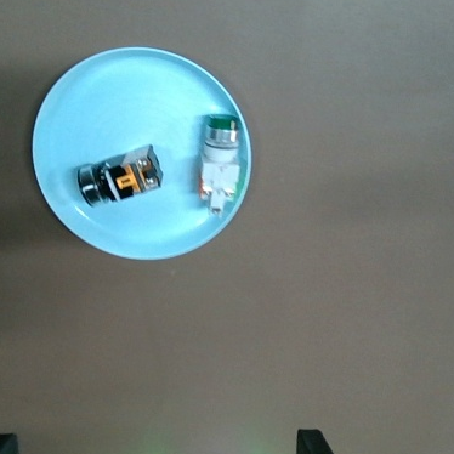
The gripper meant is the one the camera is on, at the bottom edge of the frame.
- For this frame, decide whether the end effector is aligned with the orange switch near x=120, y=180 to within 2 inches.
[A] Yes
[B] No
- [B] No
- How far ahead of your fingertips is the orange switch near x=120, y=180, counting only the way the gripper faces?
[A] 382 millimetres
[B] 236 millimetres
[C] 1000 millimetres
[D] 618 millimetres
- [B] 236 millimetres
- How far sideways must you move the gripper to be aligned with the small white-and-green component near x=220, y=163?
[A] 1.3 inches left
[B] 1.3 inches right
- [B] 1.3 inches right
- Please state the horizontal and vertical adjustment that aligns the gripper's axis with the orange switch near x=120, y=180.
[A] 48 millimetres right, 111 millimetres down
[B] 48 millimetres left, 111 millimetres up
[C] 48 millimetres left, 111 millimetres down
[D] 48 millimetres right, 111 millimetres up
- [B] 48 millimetres left, 111 millimetres up
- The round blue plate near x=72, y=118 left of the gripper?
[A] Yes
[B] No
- [A] Yes
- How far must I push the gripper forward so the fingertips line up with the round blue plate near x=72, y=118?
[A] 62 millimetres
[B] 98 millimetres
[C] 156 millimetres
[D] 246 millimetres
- [D] 246 millimetres
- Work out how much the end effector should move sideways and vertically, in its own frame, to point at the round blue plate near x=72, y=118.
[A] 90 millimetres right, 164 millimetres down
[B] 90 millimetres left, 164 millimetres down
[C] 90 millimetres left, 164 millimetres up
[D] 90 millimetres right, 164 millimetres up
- [C] 90 millimetres left, 164 millimetres up
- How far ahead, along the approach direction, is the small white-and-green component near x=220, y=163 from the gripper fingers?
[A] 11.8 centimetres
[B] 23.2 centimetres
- [B] 23.2 centimetres
